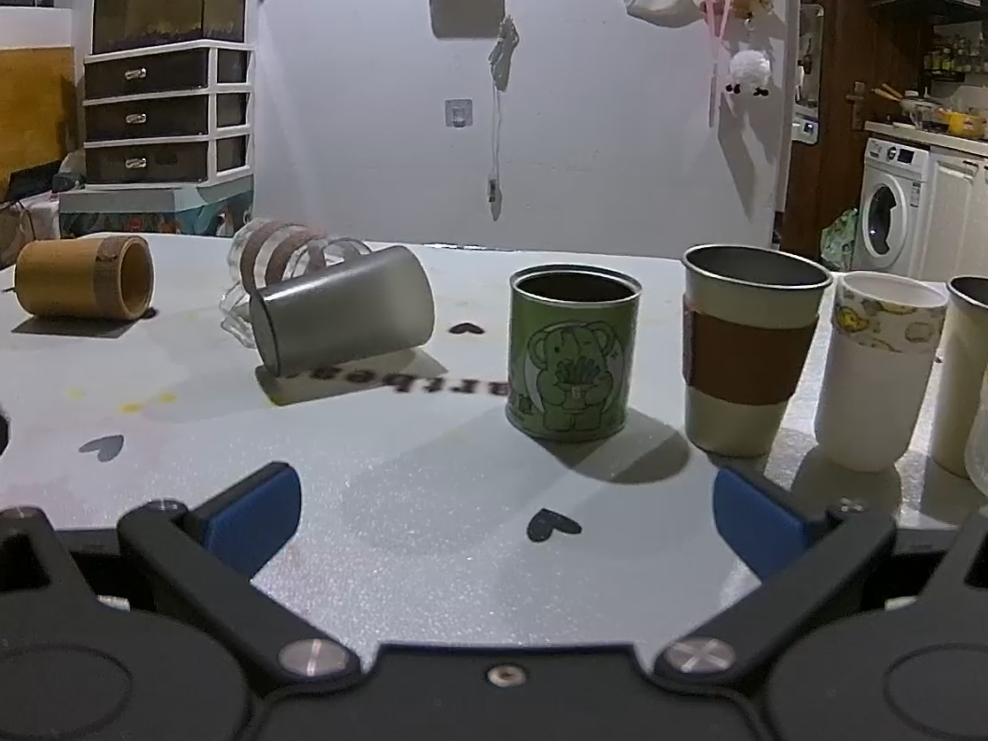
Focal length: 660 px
Operator: If the robot grabbed at the view's centre and missed the metal tumbler, on which side of the metal tumbler did that attempt land, left or right?
Options: right | left
Robot: left
Operator: Reading the image from its right edge, does the sleeved cup @ (752, 360) come later than the tan bamboo cup @ (85, 278)?
Options: no | yes
Robot: no
Operator: A robot must accept the correct claim about distance to the camera. Which does it accept: the tan bamboo cup @ (85, 278) is nearer or the metal tumbler is nearer?
Options: the tan bamboo cup is nearer | the metal tumbler is nearer
Robot: the metal tumbler is nearer
Operator: Rotate the picture so its right edge becomes the top. Is the white paper cup @ (882, 369) now above or below the grey metal cup @ (344, 318)?
Options: above | below
Robot: above
Operator: To set a block down between the metal tumbler and the grey metal cup @ (344, 318) in the image, which side of the grey metal cup @ (344, 318) should it go on, right or left?
Options: right | left
Robot: right
Operator: Suppose the picture is reflected across a vertical line. Would the tan bamboo cup @ (85, 278) then sit to the left or right of the white paper cup @ (882, 369)?
Options: right | left
Robot: right
